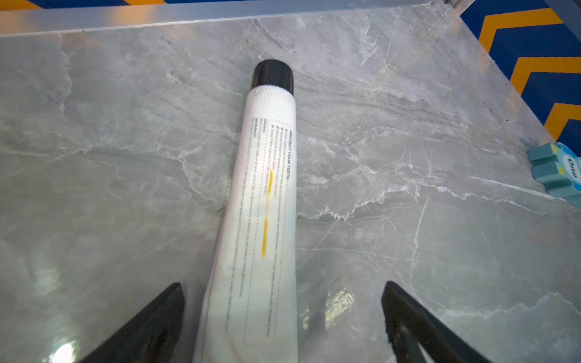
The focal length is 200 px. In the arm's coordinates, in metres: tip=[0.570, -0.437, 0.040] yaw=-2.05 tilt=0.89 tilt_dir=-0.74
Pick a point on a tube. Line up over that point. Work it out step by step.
Tube: at (247, 330)
Where the gripper would land: (281, 292)
Error right in the image ≈ -0.015 m
Error up in the image ≈ -0.015 m
Image right, in the arm's axes = (cos(yaw), sin(yaw)) = (cos(-2.05), sin(-2.05)) = (-0.461, -0.887)
Image up, in the arm's axes = (-sin(yaw), cos(yaw)) = (0.887, -0.461)
Move = error right × image right + error up × image up = -0.015 × (-0.461, -0.887) + (-0.015) × (0.887, -0.461) = (-0.006, 0.020) m
Goal = tip + move = (0.570, -0.437) + (-0.006, 0.020) = (0.564, -0.417) m
Distance to move = √((-0.006)² + 0.020²) = 0.021 m
Lined up already (within 0.02 m)? 0.021 ≥ 0.02, so no
